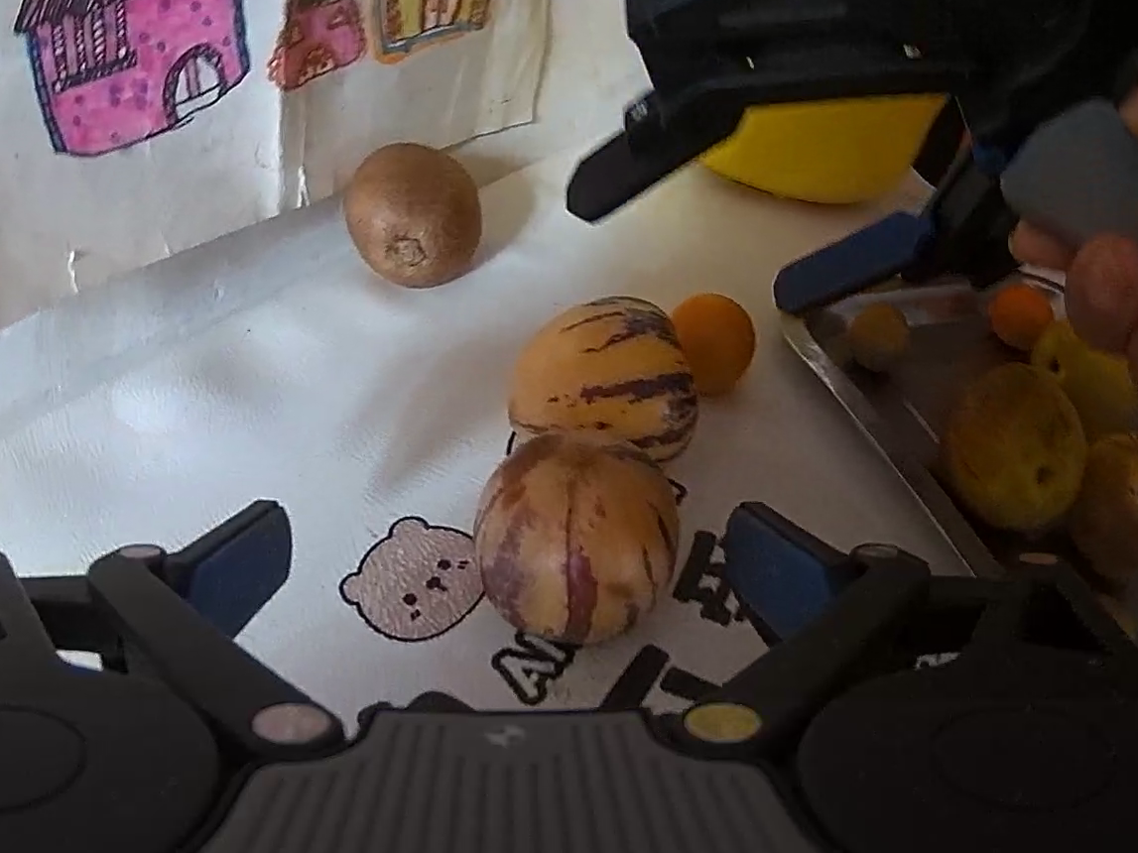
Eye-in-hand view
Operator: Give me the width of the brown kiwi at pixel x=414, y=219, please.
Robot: 0.052 metres
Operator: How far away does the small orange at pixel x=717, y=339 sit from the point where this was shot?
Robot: 0.239 metres
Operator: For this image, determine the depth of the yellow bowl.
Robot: 0.358 metres
